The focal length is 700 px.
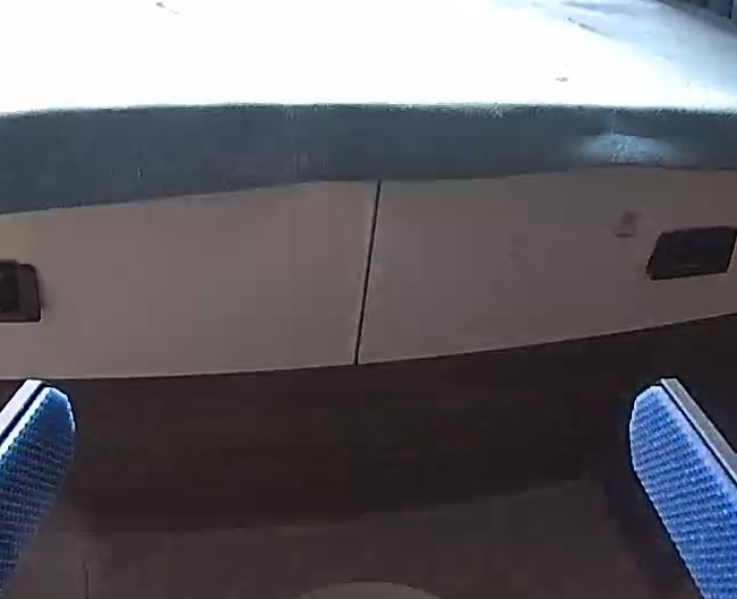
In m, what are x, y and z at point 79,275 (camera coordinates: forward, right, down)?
(0.349, -0.153, -0.010)

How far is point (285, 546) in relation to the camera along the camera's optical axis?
97.4 cm

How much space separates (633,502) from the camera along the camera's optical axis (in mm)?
1001

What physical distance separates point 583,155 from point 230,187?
171 millimetres

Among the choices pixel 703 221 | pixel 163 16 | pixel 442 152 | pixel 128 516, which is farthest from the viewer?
pixel 128 516

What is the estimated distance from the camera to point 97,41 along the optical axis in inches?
13.23

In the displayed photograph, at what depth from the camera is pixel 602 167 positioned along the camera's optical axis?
332 mm

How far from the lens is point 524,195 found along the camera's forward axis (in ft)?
1.256

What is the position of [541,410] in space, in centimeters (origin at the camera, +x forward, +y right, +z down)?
(94.8, 24.0, 15.8)

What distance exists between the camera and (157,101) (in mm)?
284

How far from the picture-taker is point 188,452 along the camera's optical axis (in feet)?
2.784

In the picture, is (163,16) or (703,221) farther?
(703,221)

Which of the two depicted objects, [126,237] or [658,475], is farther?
[126,237]

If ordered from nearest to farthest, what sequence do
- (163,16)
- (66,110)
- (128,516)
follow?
1. (66,110)
2. (163,16)
3. (128,516)

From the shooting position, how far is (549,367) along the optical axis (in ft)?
2.911

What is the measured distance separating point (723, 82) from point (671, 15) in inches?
6.65

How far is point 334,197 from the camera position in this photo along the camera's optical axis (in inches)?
13.97

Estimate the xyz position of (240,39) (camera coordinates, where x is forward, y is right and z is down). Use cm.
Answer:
(35.6, -7.0, -14.0)

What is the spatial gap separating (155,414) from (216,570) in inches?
11.36

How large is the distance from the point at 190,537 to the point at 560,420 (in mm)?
561

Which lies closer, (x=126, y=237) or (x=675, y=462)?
(x=675, y=462)

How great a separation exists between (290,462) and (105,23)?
658mm

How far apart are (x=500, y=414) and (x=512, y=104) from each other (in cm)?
66.8
